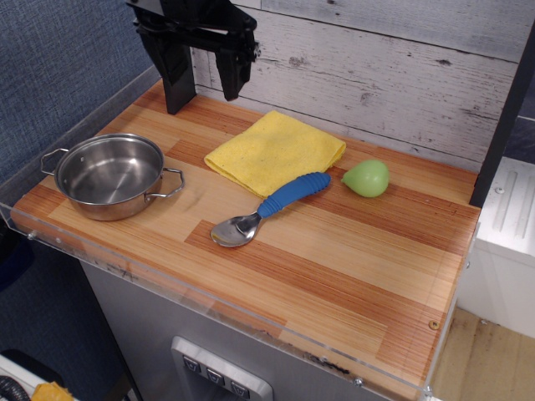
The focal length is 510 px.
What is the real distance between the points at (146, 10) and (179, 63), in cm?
5.8
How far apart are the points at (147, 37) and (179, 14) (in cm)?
4.0
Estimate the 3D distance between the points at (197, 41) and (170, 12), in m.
0.029
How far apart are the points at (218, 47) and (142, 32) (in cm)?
5.9
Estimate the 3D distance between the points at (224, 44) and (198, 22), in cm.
2.2
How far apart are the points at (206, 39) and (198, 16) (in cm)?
2.3
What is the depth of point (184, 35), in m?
0.365
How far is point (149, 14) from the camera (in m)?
0.358
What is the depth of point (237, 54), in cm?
35.2
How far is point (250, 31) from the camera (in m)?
0.335
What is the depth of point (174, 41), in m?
0.375
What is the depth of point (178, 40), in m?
0.372
